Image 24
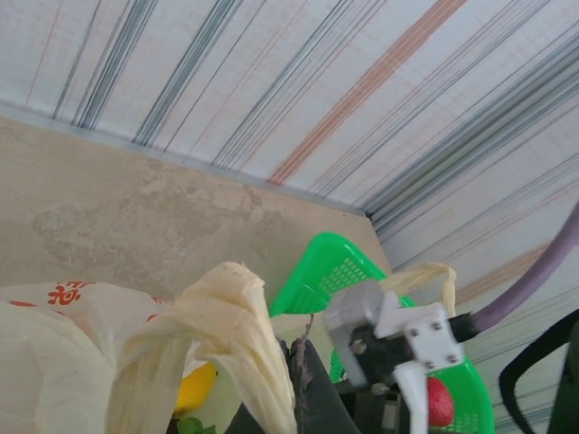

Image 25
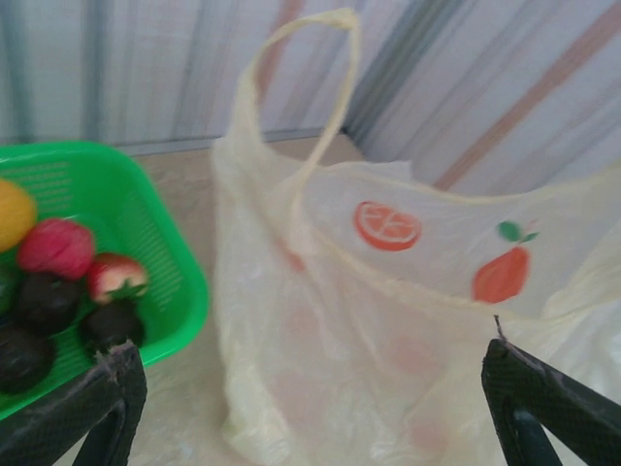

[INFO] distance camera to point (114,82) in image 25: 504 mm
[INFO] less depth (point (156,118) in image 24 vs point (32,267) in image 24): point (32,267) in image 24
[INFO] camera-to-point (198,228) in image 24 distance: 583 mm
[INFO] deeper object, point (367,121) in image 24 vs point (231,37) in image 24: point (367,121) in image 24
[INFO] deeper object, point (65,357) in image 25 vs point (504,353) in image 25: point (65,357) in image 25
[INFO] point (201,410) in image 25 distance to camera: 407 mm
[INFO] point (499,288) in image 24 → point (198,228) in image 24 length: 553 mm
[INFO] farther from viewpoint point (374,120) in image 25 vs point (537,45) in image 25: point (374,120) in image 25
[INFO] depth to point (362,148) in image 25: 903 mm
